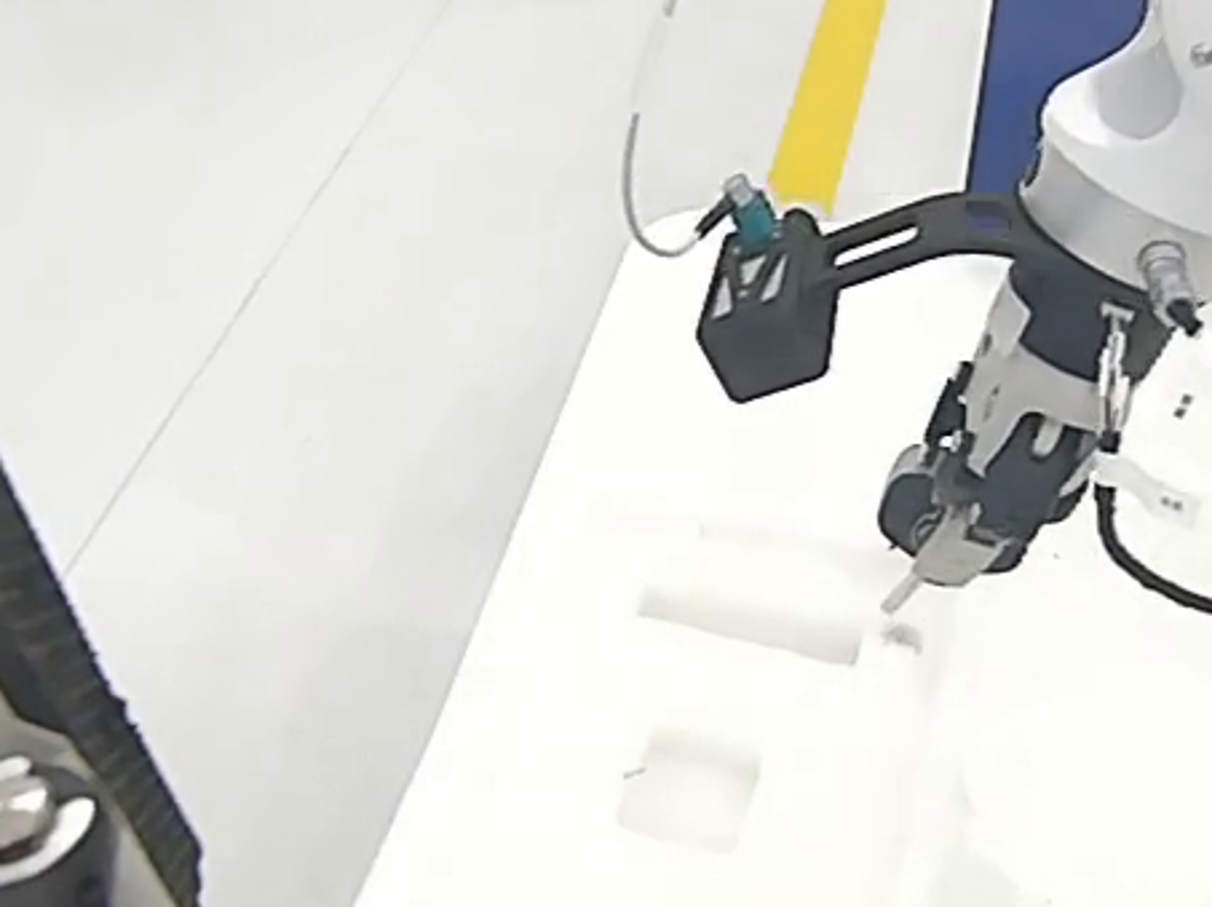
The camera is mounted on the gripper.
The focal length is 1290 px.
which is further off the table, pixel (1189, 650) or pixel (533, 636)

Pixel (533, 636)

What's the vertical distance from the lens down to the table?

Approx. 48.6 cm

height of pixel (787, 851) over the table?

Approx. 3.4 cm

